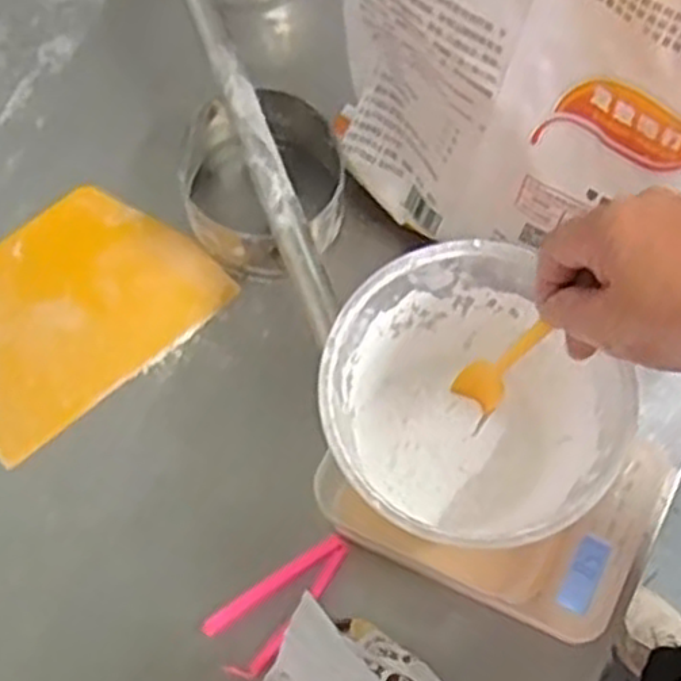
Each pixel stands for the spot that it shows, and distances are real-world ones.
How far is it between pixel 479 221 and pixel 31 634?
0.394m

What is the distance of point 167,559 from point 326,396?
0.652 feet

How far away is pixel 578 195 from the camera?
535 millimetres

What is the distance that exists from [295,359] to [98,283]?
14.5 cm

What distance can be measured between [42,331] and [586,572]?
403 mm

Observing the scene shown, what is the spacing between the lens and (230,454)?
63.9cm

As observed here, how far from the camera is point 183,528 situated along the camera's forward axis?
24.23 inches

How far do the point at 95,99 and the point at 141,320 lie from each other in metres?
0.182

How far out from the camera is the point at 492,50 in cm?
50.2

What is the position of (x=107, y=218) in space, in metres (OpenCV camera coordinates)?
(-0.162, -0.080, 0.678)

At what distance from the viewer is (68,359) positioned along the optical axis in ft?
2.102

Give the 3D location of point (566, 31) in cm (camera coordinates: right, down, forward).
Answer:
(11.4, -15.0, 47.6)

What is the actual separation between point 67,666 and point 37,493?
11.6 cm

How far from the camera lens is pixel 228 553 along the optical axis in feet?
2.014

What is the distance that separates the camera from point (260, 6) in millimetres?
769

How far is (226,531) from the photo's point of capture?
620 millimetres

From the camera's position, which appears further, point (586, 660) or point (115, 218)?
point (115, 218)

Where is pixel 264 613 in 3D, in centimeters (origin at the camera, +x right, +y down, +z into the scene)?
(-4.9, 18.0, 57.9)

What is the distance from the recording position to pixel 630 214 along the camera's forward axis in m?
0.425
